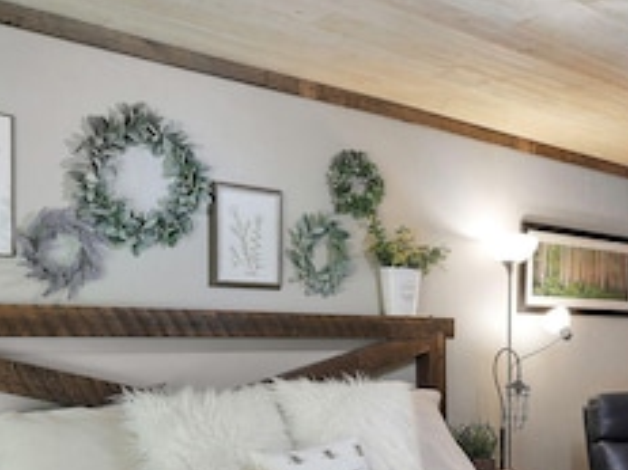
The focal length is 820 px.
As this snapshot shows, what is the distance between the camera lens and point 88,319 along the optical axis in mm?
2997

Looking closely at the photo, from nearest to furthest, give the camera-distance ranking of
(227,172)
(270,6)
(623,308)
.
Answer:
1. (270,6)
2. (227,172)
3. (623,308)

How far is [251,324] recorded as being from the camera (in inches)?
130

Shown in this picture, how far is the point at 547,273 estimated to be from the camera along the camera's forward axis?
14.3 feet

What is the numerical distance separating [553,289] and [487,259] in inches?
19.4

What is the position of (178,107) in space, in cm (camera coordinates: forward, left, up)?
(334, 47, 45)

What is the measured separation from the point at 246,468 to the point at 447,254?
175 centimetres

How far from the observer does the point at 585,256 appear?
4.55 metres

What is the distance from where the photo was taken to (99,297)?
122 inches

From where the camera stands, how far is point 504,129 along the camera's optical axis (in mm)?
4150

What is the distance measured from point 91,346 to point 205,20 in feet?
3.88

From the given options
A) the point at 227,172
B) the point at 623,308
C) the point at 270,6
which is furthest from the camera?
the point at 623,308

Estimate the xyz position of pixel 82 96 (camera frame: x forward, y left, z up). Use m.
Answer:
(3.15, 0.75, 0.45)

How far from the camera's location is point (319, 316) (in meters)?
3.45

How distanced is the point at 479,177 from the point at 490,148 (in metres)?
0.18

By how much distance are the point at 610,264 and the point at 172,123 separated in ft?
8.77

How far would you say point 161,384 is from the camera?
125 inches

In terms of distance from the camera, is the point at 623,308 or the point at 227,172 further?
the point at 623,308

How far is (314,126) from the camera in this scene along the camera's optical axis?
3650mm

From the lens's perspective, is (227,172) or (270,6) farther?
(227,172)

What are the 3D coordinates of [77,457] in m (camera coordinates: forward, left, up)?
(2.49, 0.66, -0.65)

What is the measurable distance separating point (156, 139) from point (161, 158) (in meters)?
0.07
